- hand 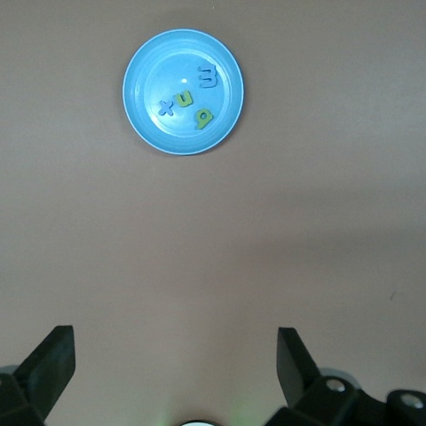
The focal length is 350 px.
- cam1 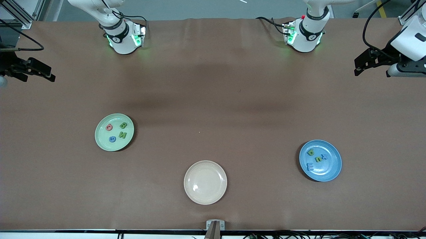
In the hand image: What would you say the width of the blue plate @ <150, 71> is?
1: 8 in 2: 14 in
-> 1
